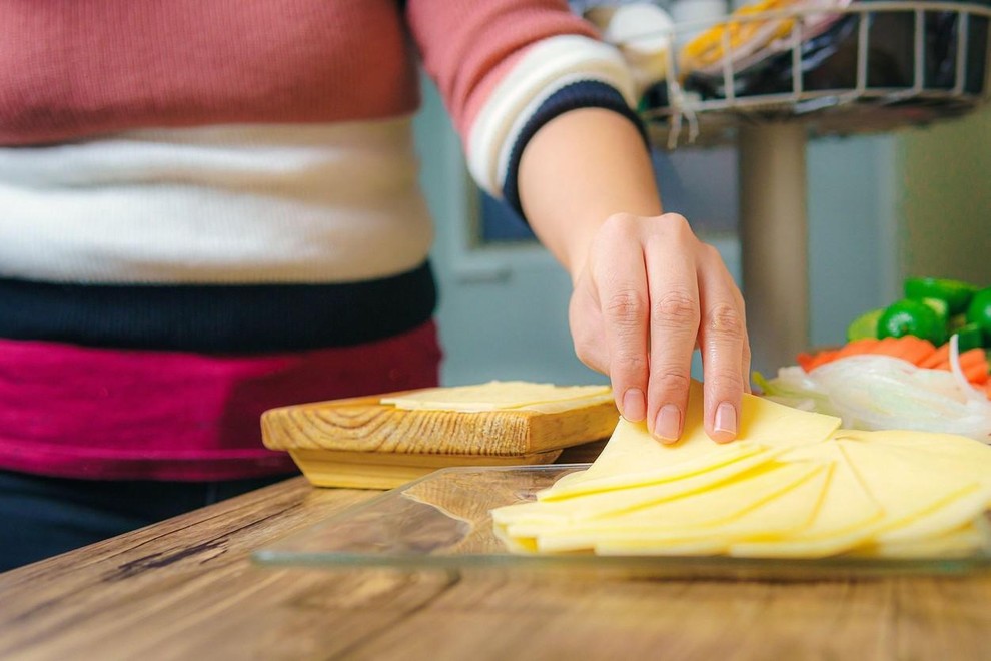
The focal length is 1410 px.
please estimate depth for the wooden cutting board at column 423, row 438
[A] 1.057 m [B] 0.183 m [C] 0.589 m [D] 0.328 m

C

